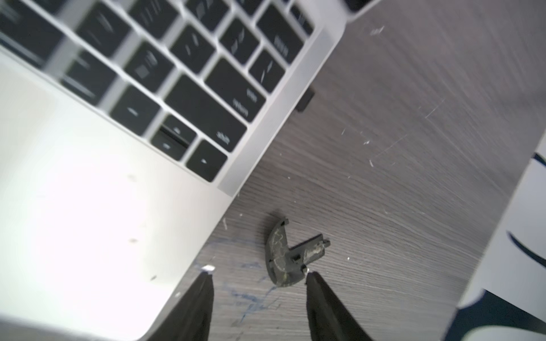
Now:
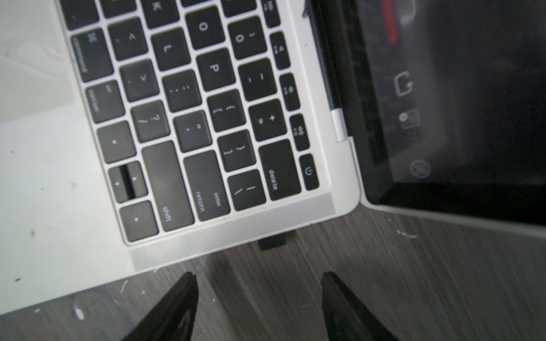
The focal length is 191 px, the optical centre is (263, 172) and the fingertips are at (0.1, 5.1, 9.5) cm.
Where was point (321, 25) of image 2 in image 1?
out of view
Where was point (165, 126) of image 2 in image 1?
[166, 62]
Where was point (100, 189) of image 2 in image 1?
[157, 162]
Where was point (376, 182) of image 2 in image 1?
out of view
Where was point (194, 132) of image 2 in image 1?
[195, 49]
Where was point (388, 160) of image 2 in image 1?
out of view
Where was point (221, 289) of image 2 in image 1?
[289, 167]
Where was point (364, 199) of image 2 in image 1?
[349, 12]
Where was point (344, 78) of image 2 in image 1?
out of view
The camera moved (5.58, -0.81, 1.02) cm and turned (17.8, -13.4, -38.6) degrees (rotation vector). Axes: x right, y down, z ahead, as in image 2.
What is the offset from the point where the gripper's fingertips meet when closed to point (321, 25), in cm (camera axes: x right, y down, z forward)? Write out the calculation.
Same point in image 1: out of view, so can't triangulate
Depth by eye ≈ 9.1 cm
Right of the camera ≈ 2.8 cm
Down from the camera ≈ -6.5 cm
From the fingertips = (right, down, depth) - fingertips = (2.8, -6.5, 9.1) - (0.1, 5.1, 9.5) = (2.7, -11.6, -0.4) cm
If I closed now, would that point be between the fingertips? no
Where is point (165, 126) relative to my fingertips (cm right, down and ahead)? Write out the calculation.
Same point in image 1: (166, 62)
Lens distortion: small
With the camera's turn undone = (166, 62) rotated by (-17.8, 13.4, 38.6) degrees = (278, 115)
Shift in x = 278 - 165 = 113 px
Pixels from centre = 278 - 263 = 15 px
Depth = (focal length * move right - pixels from centre * move ahead) / shift = (191 * 5.58 - 15 * 1.02) / 113 = (1065.78 - 15.3) / 113 = 1050.48 / 113 = 9.3 cm
Right of the camera ≈ -4.7 cm
Down from the camera ≈ -2.0 cm
From the fingertips = (right, down, depth) - fingertips = (-4.7, -2.0, 9.3) - (0.1, 5.1, 9.5) = (-4.8, -7.1, -0.2) cm
If I closed now, would that point be between the fingertips? no
